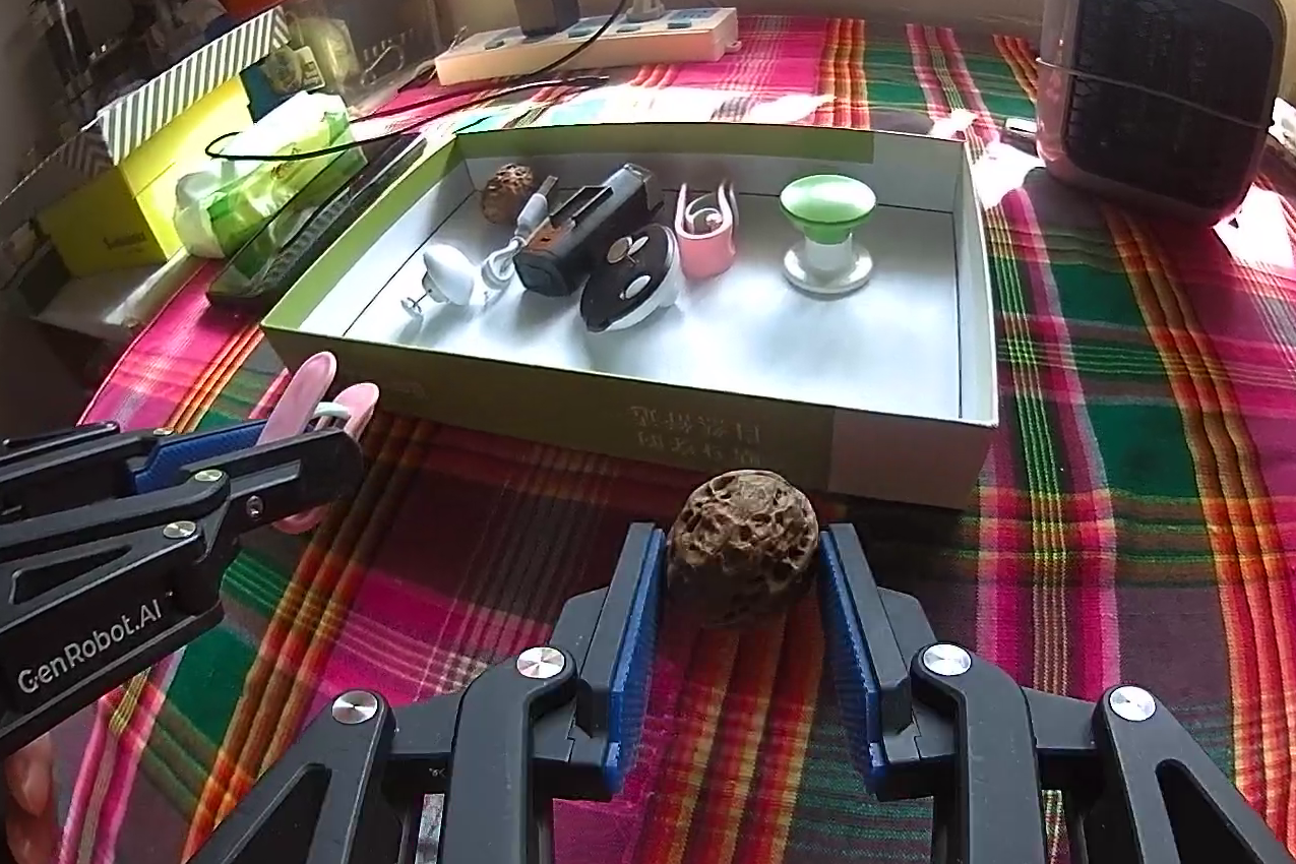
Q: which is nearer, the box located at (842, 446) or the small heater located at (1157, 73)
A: The box is in front.
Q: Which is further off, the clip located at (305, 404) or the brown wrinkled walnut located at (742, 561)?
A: Probably the clip.
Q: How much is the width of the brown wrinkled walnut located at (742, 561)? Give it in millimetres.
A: Roughly 27 millimetres.
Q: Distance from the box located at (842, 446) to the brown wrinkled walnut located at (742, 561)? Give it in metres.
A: Straight line: 0.052 metres.
